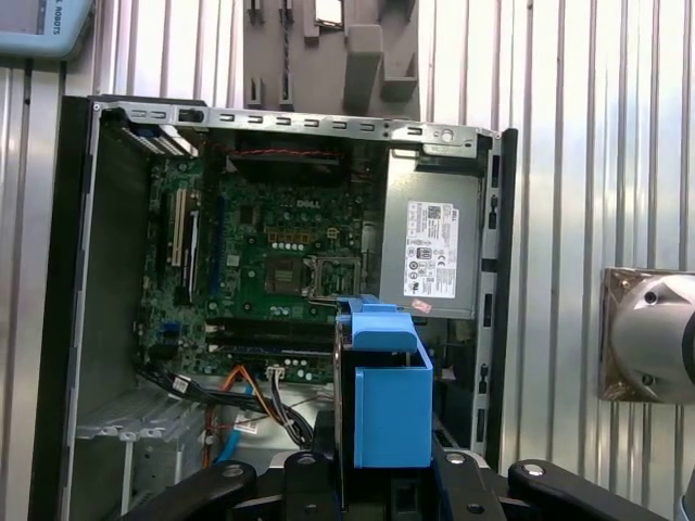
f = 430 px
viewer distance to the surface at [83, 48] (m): 0.51
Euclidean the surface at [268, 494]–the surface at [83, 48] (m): 0.59
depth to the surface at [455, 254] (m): 0.35
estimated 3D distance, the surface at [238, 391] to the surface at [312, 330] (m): 0.10
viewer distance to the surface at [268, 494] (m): 0.11
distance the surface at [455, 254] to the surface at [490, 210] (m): 0.04
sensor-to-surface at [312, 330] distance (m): 0.48
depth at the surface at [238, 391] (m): 0.45
